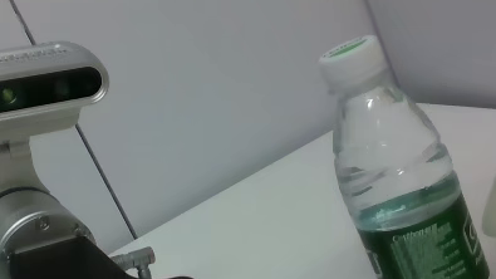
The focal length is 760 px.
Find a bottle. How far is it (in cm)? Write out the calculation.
Position in the image: (407, 219)
Edges: (349, 212), (456, 174)
Size in the image = sqrt((456 - 349)^2 + (212 - 174)^2) = 114 px
Real size ≈ 5.9 cm
Depth = focal length * real size / size in the image = 760 * 5.9 / 114 = 39.3 cm
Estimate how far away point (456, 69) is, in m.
0.801
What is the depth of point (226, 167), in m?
0.923
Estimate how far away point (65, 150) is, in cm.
86.8
